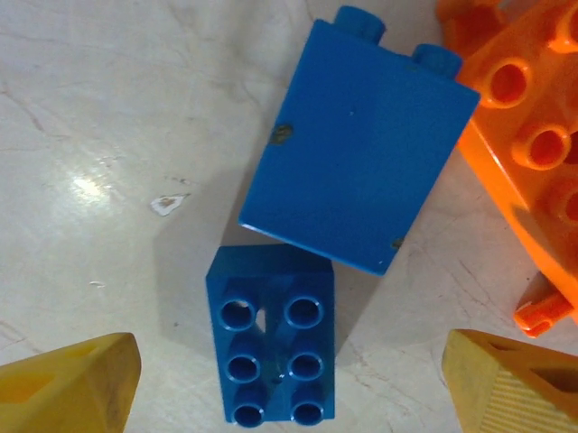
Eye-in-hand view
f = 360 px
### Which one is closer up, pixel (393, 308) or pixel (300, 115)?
Pixel (300, 115).

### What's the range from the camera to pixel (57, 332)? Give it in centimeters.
About 11.4 cm.

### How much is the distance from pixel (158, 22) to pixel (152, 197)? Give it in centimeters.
About 4.4 cm.

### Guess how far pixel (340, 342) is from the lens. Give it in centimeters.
About 11.5 cm.

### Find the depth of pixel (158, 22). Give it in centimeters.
About 8.5 cm.

